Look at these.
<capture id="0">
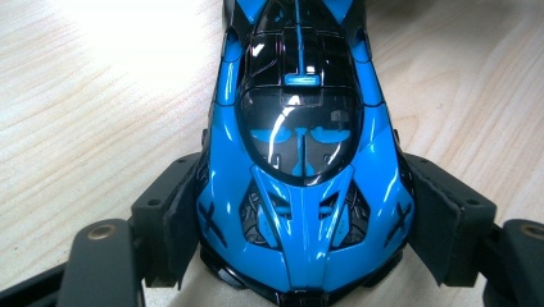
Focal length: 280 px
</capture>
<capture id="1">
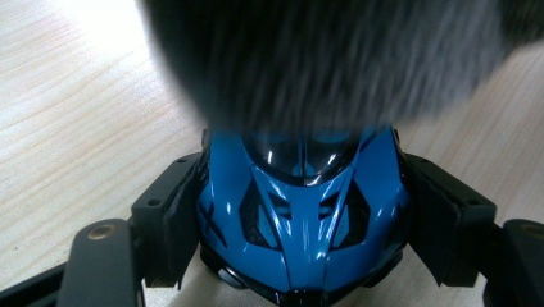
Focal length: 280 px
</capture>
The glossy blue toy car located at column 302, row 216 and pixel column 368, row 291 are 2 inches apart.
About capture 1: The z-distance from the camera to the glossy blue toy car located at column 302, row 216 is 3 inches.
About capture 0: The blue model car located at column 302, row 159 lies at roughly 3 inches from the camera.
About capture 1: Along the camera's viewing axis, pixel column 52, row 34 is 6 inches out.
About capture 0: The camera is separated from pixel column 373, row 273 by 3 inches.
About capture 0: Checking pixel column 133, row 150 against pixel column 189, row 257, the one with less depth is pixel column 189, row 257.
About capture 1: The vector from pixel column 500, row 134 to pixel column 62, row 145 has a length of 8 inches.
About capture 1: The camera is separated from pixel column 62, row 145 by 5 inches.
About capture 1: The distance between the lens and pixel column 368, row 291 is 4 inches.
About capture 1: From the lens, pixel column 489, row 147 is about 5 inches away.
